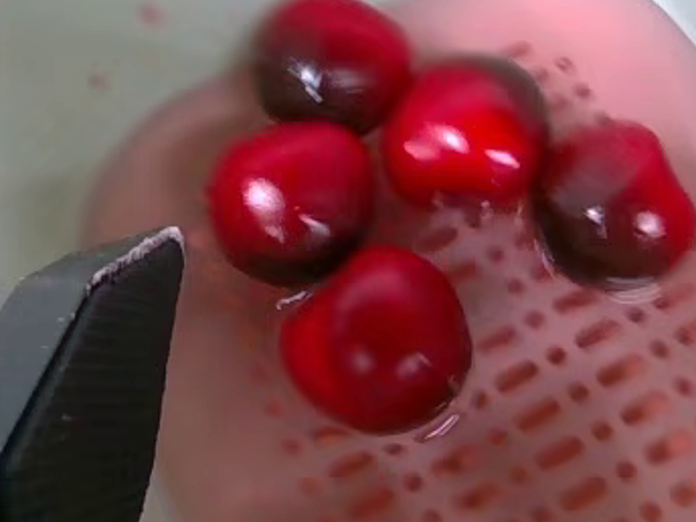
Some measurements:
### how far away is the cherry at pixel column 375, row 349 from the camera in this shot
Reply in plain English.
The camera is separated from the cherry at pixel column 375, row 349 by 123 mm.

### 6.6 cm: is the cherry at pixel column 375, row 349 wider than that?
No.

